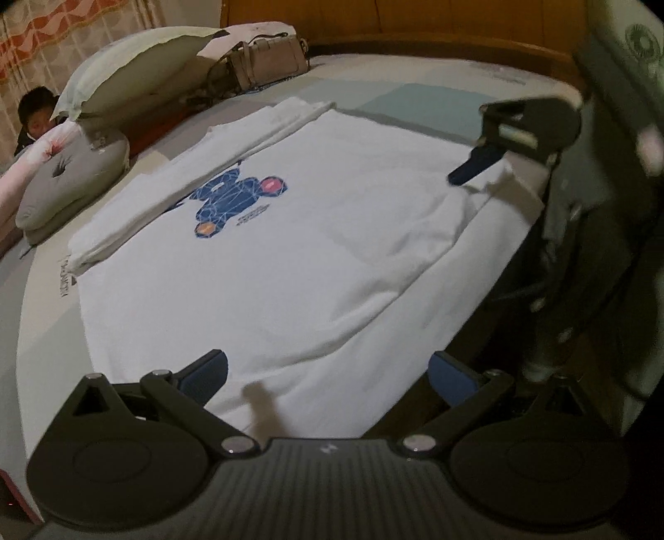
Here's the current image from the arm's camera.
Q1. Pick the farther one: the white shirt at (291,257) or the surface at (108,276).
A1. The surface at (108,276).

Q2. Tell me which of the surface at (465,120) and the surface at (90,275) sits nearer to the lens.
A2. The surface at (90,275).

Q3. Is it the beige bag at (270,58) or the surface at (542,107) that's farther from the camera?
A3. The beige bag at (270,58).

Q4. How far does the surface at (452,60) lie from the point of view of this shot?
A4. 0.613 m.

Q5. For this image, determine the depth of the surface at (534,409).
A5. 0.063 m.

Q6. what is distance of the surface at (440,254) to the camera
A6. 0.205 m.

